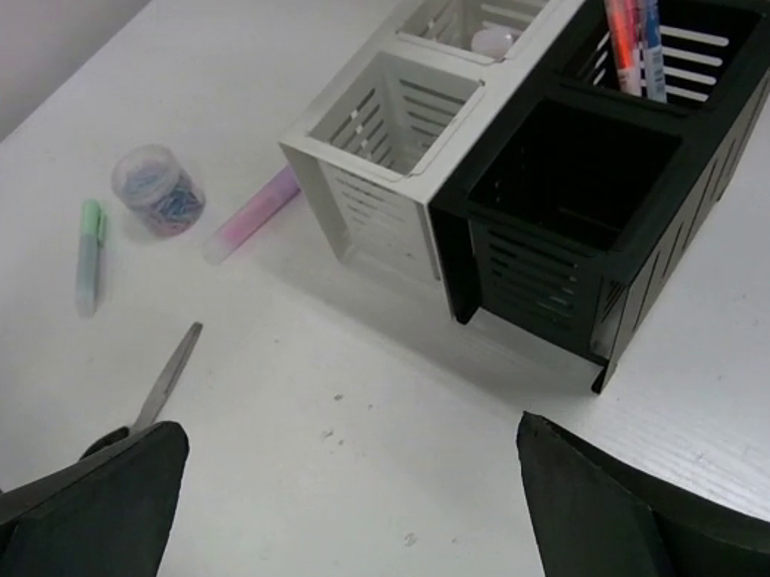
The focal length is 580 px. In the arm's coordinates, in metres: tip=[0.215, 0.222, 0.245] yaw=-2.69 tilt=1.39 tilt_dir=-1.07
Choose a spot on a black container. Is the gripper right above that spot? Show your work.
Black container: at (591, 190)
Spot straight below the gripper: (457, 571)
Error right in the image ≈ 0.105 m
Error up in the image ≈ 0.195 m
Image right, in the arm's axes = (cos(yaw), sin(yaw)) = (cos(-2.69), sin(-2.69)) = (-0.900, -0.436)
Image up, in the arm's axes = (-sin(yaw), cos(yaw)) = (0.436, -0.900)
Move = error right × image right + error up × image up = 0.105 × (-0.900, -0.436) + 0.195 × (0.436, -0.900) = (-0.009, -0.221) m
Goal = tip + move = (0.215, 0.222) + (-0.009, -0.221) = (0.206, 0.001) m
Distance to move = √((-0.009)² + (-0.221)²) = 0.221 m
Lined up (within 0.02 m)? 0.221 ≥ 0.02, so no
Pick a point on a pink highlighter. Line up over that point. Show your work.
Pink highlighter: at (251, 215)
Spot straight below the gripper: (457, 571)
Error right in the image ≈ -0.144 m
Error up in the image ≈ 0.281 m
Image right, in the arm's axes = (cos(yaw), sin(yaw)) = (cos(-2.69), sin(-2.69)) = (-0.900, -0.436)
Image up, in the arm's axes = (-sin(yaw), cos(yaw)) = (0.436, -0.900)
Move = error right × image right + error up × image up = -0.144 × (-0.900, -0.436) + 0.281 × (0.436, -0.900) = (0.252, -0.190) m
Goal = tip + move = (0.215, 0.222) + (0.252, -0.190) = (0.467, 0.032) m
Distance to move = √(0.252² + (-0.190)²) = 0.316 m
Lined up to begin with (within 0.02 m)? 0.316 ≥ 0.02, so no
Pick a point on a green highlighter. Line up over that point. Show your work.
Green highlighter: at (89, 256)
Spot straight below the gripper: (457, 571)
Error right in the image ≈ -0.299 m
Error up in the image ≈ 0.272 m
Image right, in the arm's axes = (cos(yaw), sin(yaw)) = (cos(-2.69), sin(-2.69)) = (-0.900, -0.436)
Image up, in the arm's axes = (-sin(yaw), cos(yaw)) = (0.436, -0.900)
Move = error right × image right + error up × image up = -0.299 × (-0.900, -0.436) + 0.272 × (0.436, -0.900) = (0.388, -0.114) m
Goal = tip + move = (0.215, 0.222) + (0.388, -0.114) = (0.603, 0.108) m
Distance to move = √(0.388² + (-0.114)²) = 0.404 m
Lined up to begin with (within 0.02 m)? 0.404 ≥ 0.02, so no
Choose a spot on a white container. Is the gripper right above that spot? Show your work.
White container: at (390, 139)
Spot straight below the gripper: (457, 571)
Error right in the image ≈ -0.015 m
Error up in the image ≈ 0.274 m
Image right, in the arm's axes = (cos(yaw), sin(yaw)) = (cos(-2.69), sin(-2.69)) = (-0.900, -0.436)
Image up, in the arm's axes = (-sin(yaw), cos(yaw)) = (0.436, -0.900)
Move = error right × image right + error up × image up = -0.015 × (-0.900, -0.436) + 0.274 × (0.436, -0.900) = (0.133, -0.240) m
Goal = tip + move = (0.215, 0.222) + (0.133, -0.240) = (0.348, -0.018) m
Distance to move = √(0.133² + (-0.240)²) = 0.274 m
Lined up (within 0.02 m)? 0.274 ≥ 0.02, so no
